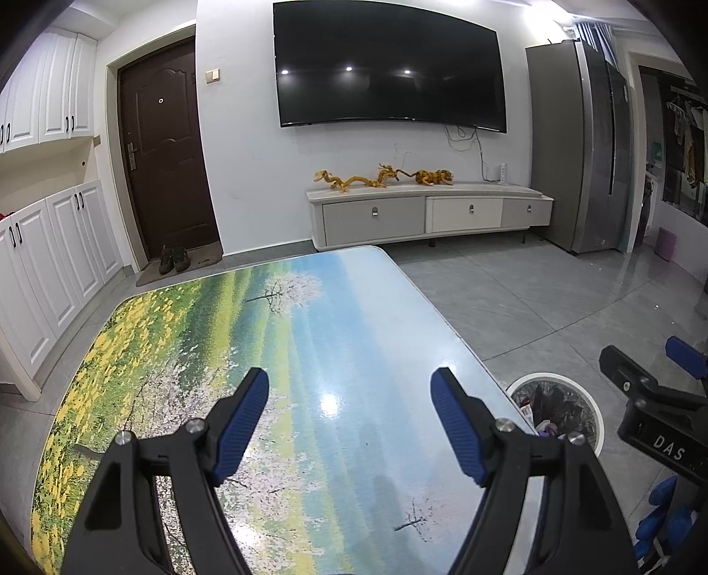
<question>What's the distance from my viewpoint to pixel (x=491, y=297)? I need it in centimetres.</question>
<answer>118.0 cm</answer>
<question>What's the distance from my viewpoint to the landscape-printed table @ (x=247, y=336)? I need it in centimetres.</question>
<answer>32.7 cm</answer>
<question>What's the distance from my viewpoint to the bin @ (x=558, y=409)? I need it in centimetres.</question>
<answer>41.5 cm</answer>
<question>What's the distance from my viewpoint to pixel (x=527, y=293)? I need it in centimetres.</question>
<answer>118.4 cm</answer>
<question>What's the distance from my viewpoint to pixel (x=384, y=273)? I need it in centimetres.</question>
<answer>44.5 cm</answer>
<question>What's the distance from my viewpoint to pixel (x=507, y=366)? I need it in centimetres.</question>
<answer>81.4 cm</answer>
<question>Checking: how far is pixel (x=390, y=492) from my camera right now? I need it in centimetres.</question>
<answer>16.1 cm</answer>
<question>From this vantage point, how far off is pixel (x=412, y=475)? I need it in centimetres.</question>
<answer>17.1 cm</answer>
